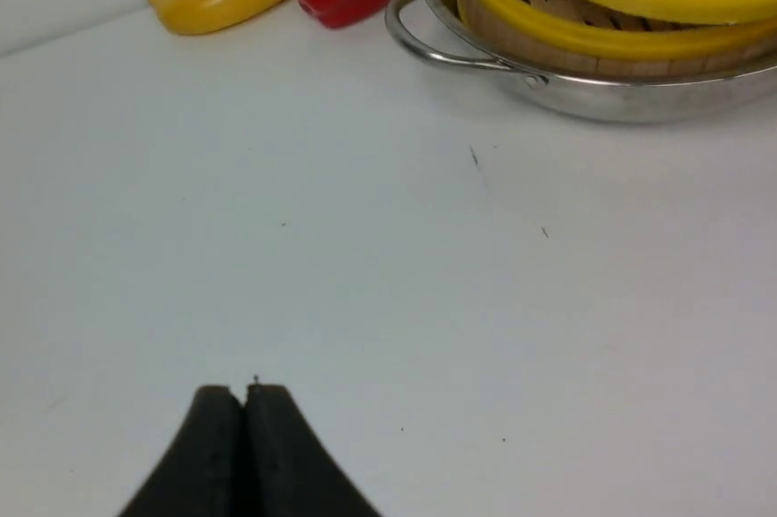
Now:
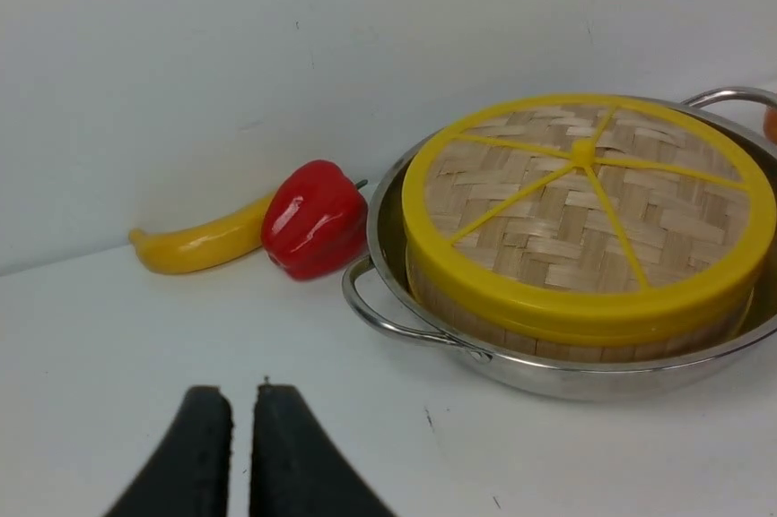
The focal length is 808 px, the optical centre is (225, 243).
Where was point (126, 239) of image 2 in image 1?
[145, 1]
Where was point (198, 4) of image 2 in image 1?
out of view
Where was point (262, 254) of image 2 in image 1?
[292, 3]
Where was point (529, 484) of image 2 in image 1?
[584, 212]
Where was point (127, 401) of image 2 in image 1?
[162, 167]
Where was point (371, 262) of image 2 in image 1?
out of view
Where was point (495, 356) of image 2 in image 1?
[552, 78]
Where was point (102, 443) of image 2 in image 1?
[141, 208]
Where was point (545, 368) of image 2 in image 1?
[608, 86]
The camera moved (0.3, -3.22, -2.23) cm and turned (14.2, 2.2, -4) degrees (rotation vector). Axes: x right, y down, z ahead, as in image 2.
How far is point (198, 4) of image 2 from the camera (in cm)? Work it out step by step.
Same point in image 1: out of view, so can't triangulate
Depth ≈ 60.4 cm
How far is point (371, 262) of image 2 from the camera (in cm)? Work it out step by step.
Same point in image 1: out of view, so can't triangulate
Depth ≈ 55.5 cm
